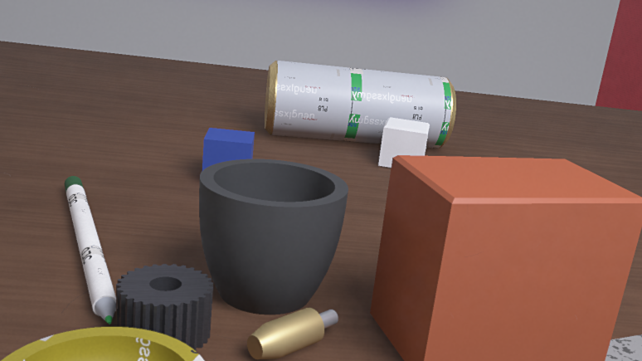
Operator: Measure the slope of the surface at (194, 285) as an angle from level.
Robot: ~0 deg
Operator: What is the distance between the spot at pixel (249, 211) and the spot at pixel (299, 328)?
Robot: ~1.7 inches
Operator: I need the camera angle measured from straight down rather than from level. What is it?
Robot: ~72 deg
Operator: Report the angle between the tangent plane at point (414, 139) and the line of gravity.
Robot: ~0 deg
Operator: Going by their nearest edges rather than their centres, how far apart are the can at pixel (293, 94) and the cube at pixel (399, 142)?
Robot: ~0.5 inches
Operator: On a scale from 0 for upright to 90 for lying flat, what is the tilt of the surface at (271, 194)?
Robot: ~5 deg
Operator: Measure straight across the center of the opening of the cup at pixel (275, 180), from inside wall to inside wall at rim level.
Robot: ~1.8 inches
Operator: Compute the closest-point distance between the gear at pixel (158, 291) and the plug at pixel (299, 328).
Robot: ~0.6 inches
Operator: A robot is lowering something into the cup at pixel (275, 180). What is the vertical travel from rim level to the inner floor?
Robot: ~1.7 inches
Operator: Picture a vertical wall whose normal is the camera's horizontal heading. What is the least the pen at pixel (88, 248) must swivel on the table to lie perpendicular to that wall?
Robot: ~25 deg
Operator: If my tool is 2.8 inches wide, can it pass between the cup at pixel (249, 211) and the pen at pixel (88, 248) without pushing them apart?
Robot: No
